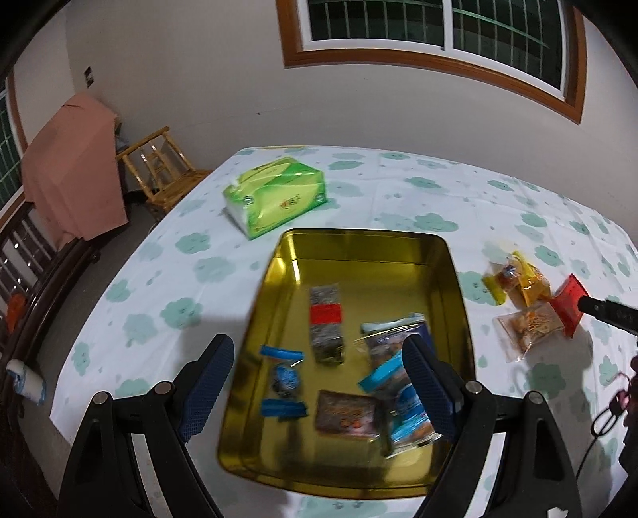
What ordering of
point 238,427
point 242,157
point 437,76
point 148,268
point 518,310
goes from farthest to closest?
point 437,76 > point 242,157 > point 148,268 > point 518,310 > point 238,427

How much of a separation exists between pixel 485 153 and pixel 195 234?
1263 millimetres

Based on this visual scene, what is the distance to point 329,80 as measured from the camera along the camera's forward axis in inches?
34.88

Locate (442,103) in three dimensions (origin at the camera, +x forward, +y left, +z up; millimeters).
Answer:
(810, -562, 757)

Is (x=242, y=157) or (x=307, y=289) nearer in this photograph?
(x=307, y=289)

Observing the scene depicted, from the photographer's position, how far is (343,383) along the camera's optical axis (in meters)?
0.198

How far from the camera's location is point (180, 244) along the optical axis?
34.6 centimetres

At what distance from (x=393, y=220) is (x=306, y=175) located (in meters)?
0.139

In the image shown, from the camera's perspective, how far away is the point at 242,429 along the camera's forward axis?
6.38 inches

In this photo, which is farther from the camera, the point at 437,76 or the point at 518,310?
the point at 437,76

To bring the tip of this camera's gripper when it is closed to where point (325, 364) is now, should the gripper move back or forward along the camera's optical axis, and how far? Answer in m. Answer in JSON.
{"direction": "forward", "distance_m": 0.081}

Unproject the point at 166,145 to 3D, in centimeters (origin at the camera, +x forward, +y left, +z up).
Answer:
(128.6, 103.8, 86.1)

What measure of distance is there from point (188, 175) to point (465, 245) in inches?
61.37

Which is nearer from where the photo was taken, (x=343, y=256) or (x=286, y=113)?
(x=343, y=256)

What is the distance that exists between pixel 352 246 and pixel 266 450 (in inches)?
8.67

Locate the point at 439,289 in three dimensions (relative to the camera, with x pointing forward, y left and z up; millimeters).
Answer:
(244, -132, -20)

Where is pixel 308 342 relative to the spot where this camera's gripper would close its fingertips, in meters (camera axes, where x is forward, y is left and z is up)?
(0.096, 0.009, -0.033)

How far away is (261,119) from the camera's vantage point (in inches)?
43.90

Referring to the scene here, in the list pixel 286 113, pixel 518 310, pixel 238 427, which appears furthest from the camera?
pixel 286 113

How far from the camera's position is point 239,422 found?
0.515ft

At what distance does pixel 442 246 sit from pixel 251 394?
0.758ft

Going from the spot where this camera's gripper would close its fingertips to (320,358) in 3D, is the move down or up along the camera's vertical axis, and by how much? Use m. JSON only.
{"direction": "down", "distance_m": 0.042}

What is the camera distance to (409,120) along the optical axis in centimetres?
92.9

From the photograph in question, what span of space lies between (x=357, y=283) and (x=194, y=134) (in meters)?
1.557

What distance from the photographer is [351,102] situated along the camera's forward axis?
3.103 ft

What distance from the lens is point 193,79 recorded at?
3.157 feet

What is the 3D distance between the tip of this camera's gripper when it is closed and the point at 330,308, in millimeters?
77
